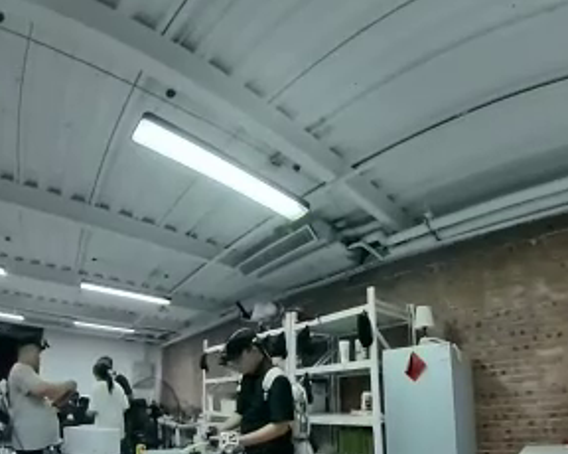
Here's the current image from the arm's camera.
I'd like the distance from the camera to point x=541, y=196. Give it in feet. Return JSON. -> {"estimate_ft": 5.2}
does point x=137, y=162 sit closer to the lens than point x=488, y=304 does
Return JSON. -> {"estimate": false}
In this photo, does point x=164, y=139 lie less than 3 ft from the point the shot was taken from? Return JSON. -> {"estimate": false}
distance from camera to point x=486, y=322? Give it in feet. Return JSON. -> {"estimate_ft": 6.0}
